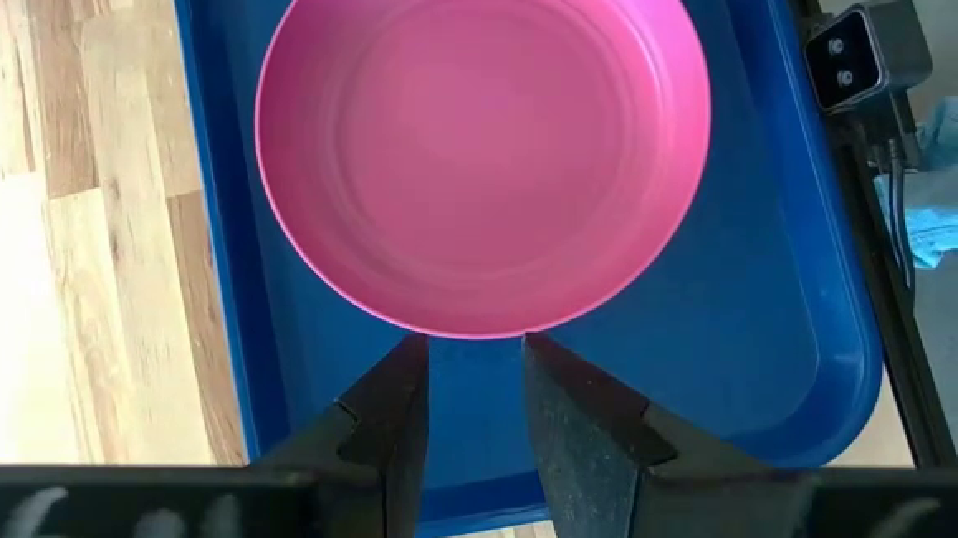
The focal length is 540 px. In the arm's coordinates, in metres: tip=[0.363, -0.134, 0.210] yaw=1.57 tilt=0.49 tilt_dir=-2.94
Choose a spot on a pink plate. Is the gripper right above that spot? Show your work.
Pink plate: at (480, 138)
Where the gripper would land: (491, 344)
Offset right in the picture ≈ -0.004 m
Offset up in the picture ≈ 0.128 m
Picture right, in the arm's axes = (cos(yaw), sin(yaw)) = (cos(1.57), sin(1.57)) = (0.001, 1.000)
Picture up, in the arm's axes = (-sin(yaw), cos(yaw)) = (-1.000, 0.001)
Move = offset right · picture right + offset up · picture up = -0.004 · (0.001, 1.000) + 0.128 · (-1.000, 0.001) = (-0.128, -0.004) m
New position = tip + move = (0.363, -0.134) + (-0.128, -0.004) = (0.235, -0.138) m
Length of the move = √((-0.128)² + (-0.004)²) = 0.128 m
Lined up (within 0.02 m)? 0.128 ≥ 0.02, so no
